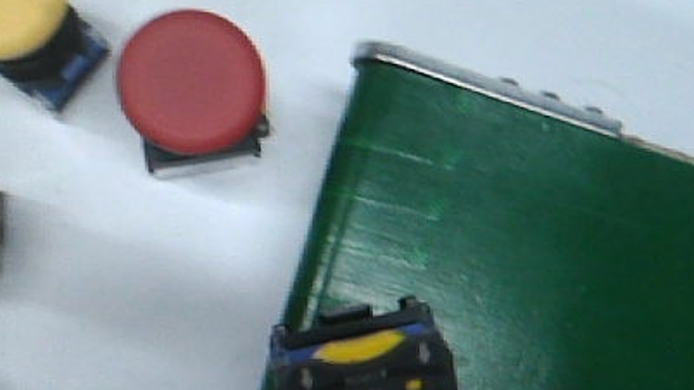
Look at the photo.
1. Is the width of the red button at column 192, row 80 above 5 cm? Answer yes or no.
No
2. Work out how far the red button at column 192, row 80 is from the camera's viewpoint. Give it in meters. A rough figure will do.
I'd estimate 0.22 m.
